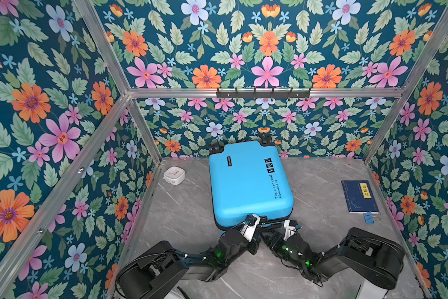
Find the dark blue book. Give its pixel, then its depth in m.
(359, 195), 1.060 m
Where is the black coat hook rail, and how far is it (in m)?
(254, 94), 0.932 m
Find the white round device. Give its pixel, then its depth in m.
(173, 175), 1.101 m
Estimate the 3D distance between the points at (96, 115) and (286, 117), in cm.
78.3
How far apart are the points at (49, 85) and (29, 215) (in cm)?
36.3
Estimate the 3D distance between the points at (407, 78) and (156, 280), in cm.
114.4
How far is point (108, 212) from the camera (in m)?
0.86
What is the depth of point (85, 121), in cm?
74.1
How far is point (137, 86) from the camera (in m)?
0.94
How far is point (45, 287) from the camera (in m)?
0.61
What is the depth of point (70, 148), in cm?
68.8
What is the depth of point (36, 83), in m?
0.58
